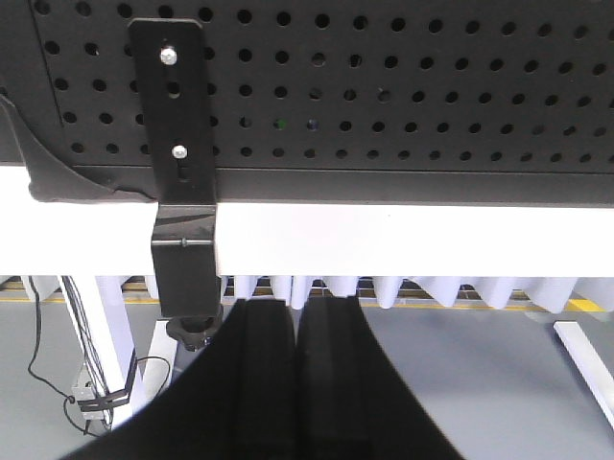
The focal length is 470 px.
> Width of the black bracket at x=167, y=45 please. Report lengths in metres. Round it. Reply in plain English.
Edge to edge, the black bracket at x=167, y=45 spans 0.03 metres.
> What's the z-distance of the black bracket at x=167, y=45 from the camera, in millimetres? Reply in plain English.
From where the picture was taken, the black bracket at x=167, y=45 is about 205 millimetres away.
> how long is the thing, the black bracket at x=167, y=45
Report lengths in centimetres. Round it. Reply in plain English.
A ruler laid along the black bracket at x=167, y=45 would read about 15 centimetres.
